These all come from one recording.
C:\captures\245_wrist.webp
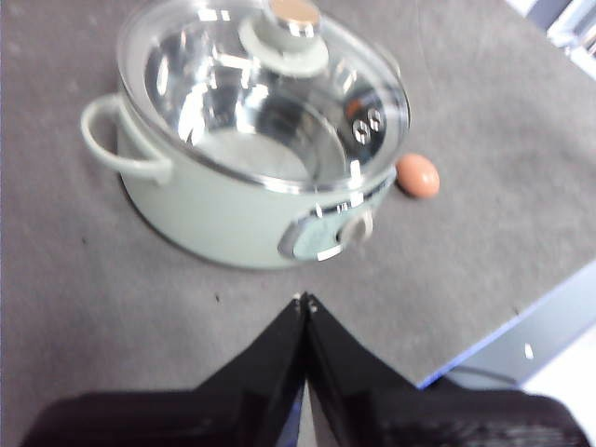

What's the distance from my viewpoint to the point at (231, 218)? Roughly 30.9 centimeters from the viewpoint.
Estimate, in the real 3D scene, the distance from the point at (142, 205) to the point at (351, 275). Looks like 20.6 centimeters.
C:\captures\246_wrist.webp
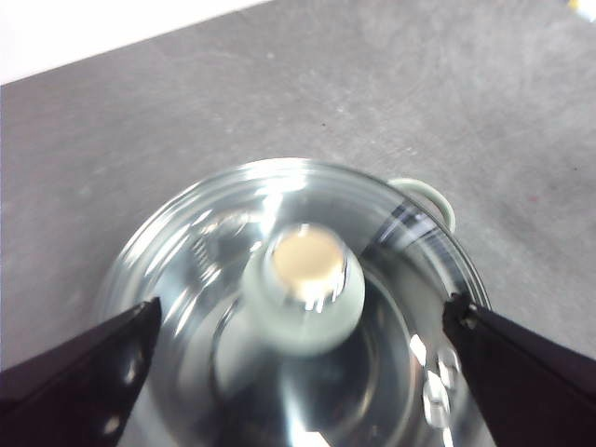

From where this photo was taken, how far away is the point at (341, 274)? Around 22.7 centimeters.
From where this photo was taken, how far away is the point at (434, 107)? I'd estimate 60.1 centimeters.
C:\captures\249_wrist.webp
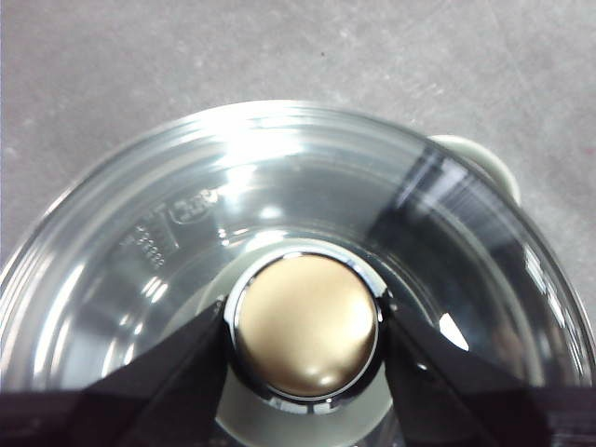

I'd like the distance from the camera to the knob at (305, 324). 10.5 centimeters.
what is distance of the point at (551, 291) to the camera Close to 18.7 centimeters.
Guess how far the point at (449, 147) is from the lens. I'd say 24.8 centimeters.
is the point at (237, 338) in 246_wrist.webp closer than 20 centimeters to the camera no
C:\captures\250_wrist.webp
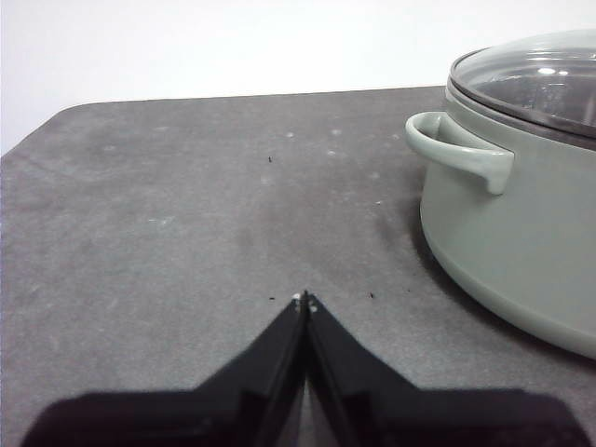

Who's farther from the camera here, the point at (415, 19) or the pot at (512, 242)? the point at (415, 19)
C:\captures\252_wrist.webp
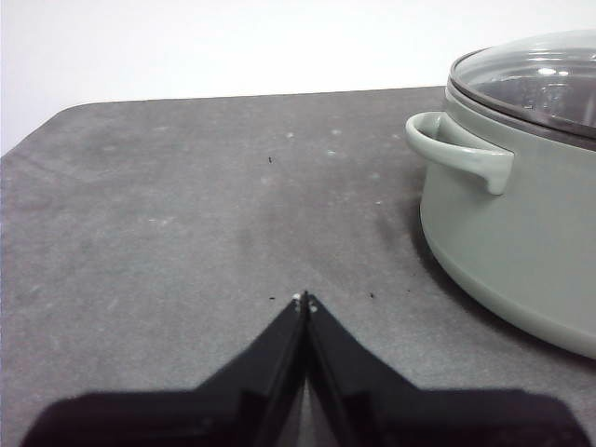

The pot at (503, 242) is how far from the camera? It's about 23.9 centimeters away.
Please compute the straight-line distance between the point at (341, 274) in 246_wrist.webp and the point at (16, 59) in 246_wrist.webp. They're about 55.7 centimeters apart.
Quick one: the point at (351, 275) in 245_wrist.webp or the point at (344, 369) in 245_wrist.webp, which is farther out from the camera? The point at (351, 275) in 245_wrist.webp is the more distant one.
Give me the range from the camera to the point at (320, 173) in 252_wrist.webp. That's 48.0 centimeters.
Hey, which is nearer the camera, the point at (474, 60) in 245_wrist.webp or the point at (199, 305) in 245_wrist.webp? The nearer one is the point at (199, 305) in 245_wrist.webp.
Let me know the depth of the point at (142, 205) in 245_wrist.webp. 35.3 centimeters.
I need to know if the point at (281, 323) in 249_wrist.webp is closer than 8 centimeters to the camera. no
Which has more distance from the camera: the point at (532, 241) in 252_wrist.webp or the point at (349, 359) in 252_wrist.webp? the point at (532, 241) in 252_wrist.webp
